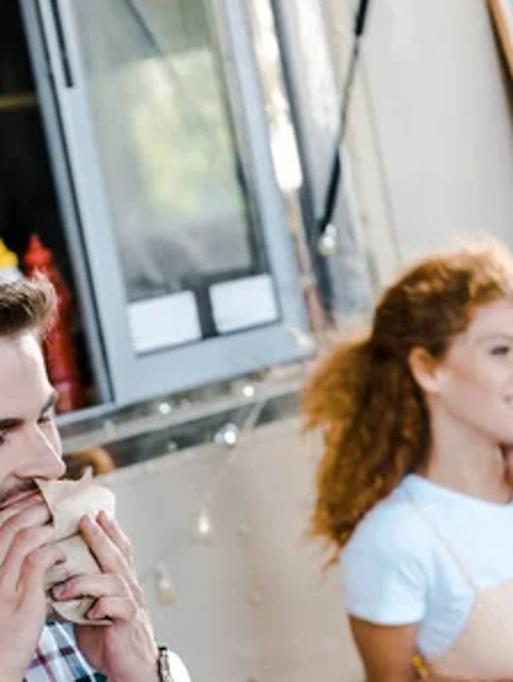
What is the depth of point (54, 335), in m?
3.32
